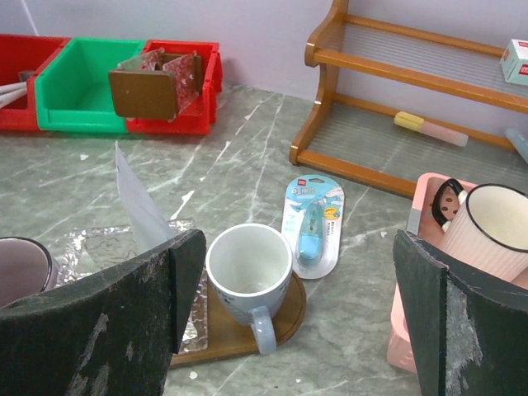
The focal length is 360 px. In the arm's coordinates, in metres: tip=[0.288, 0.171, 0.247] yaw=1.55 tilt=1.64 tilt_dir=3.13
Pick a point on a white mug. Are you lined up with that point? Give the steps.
White mug: pixel (248, 264)
Where the gripper would land if lowered vertically: below the picture
Gap right in the picture ≈ -0.042 m
Gap up in the picture ≈ 0.092 m
Picture right, in the arm's axes = (cos(yaw), sin(yaw)) = (cos(1.55), sin(1.55)) = (0.021, 1.000)
Picture up, in the arm's axes = (-sin(yaw), cos(yaw)) = (-1.000, 0.021)
Move = gap right · picture right + gap up · picture up = -0.042 · (0.021, 1.000) + 0.092 · (-1.000, 0.021) = (-0.093, -0.040) m
Target = tip + move = (0.288, 0.171) + (-0.093, -0.040) = (0.195, 0.131) m
Length of the move = √((-0.093)² + (-0.040)²) = 0.101 m
Lined up (within 0.02 m)? 0.101 ≥ 0.02, so no
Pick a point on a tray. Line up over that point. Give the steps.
Tray: pixel (284, 317)
Where the gripper would land if lowered vertically: below the picture
Gap right in the picture ≈ -0.007 m
Gap up in the picture ≈ 0.064 m
Picture right, in the arm's axes = (cos(yaw), sin(yaw)) = (cos(1.55), sin(1.55)) = (0.021, 1.000)
Picture up, in the arm's axes = (-sin(yaw), cos(yaw)) = (-1.000, 0.021)
Move = gap right · picture right + gap up · picture up = -0.007 · (0.021, 1.000) + 0.064 · (-1.000, 0.021) = (-0.064, -0.006) m
Target = tip + move = (0.288, 0.171) + (-0.064, -0.006) = (0.224, 0.165) m
Length of the move = √((-0.064)² + (-0.006)²) = 0.064 m
Lined up to begin with (within 0.02 m)? 0.064 ≥ 0.02, so no
